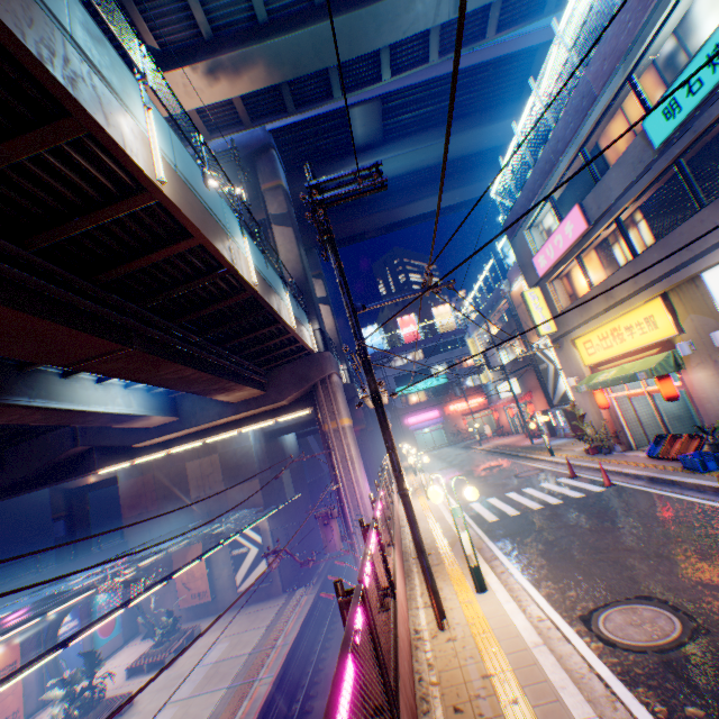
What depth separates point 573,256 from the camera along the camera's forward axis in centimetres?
1514

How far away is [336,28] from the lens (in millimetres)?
17828

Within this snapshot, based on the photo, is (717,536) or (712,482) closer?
(717,536)

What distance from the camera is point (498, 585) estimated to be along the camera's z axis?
23.8 ft

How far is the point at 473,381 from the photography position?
53.2m

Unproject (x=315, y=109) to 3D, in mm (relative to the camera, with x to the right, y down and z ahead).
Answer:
(-2878, -16209, 23312)

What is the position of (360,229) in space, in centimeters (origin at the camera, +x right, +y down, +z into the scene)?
(6, -1348, 3734)

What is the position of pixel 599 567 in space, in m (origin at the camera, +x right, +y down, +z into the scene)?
(4.84, 4.20, 7.25)

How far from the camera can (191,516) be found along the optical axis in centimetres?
3034

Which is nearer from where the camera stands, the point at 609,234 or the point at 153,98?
the point at 609,234

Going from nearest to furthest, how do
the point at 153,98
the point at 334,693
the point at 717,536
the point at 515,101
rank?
the point at 334,693 < the point at 717,536 < the point at 153,98 < the point at 515,101

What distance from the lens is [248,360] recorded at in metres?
19.3

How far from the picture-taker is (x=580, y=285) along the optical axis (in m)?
16.2

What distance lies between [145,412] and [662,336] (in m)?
22.4

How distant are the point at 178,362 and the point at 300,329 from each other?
7.18 m

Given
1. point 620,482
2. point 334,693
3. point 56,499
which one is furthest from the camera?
point 56,499

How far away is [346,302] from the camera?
769cm

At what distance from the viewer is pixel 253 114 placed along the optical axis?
74.9ft

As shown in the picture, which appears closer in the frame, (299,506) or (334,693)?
(334,693)

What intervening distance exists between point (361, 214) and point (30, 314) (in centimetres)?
3186

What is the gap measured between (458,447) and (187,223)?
132ft

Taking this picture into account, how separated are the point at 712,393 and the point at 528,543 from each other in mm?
7454

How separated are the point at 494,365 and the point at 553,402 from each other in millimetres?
4828
